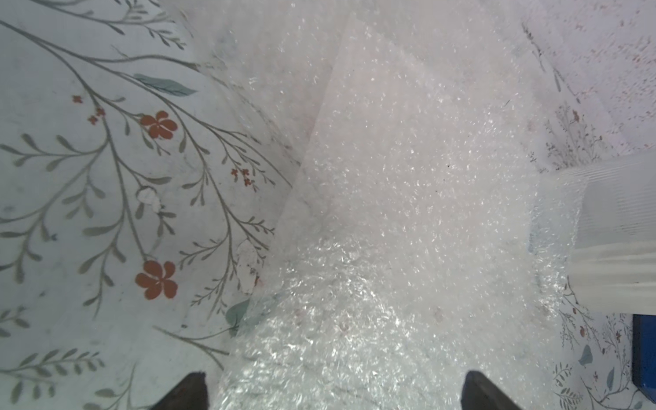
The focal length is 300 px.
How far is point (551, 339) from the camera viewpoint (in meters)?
0.259

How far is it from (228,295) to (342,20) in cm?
19.9

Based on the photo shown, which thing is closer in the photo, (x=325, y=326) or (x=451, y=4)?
(x=325, y=326)

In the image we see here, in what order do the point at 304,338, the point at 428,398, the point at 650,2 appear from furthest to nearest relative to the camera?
the point at 650,2, the point at 428,398, the point at 304,338

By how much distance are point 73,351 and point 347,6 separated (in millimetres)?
257

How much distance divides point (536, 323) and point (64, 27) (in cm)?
37.9

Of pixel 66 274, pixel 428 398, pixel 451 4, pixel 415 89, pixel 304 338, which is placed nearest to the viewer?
pixel 66 274

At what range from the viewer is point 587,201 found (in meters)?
0.285

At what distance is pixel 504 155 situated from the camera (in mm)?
283

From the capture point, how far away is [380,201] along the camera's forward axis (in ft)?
0.678

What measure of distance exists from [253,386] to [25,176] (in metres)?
0.135

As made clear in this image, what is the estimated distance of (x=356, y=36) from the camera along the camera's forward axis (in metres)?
0.230

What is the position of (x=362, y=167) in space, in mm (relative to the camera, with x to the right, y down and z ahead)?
(24, -24, 207)

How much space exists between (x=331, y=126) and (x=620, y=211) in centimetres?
28.6

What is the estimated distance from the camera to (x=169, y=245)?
151 millimetres

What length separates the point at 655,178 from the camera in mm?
239

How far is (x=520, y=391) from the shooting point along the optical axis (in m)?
0.227

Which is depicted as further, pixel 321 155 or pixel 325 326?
pixel 321 155

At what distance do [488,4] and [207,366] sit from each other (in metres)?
0.410

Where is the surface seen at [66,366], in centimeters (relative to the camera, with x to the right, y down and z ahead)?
(-10.7, 6.3, 12.5)

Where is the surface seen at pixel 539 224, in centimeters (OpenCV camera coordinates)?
(21.5, 1.9, 28.6)

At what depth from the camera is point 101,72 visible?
0.155 meters

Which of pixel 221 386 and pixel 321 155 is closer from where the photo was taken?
pixel 221 386
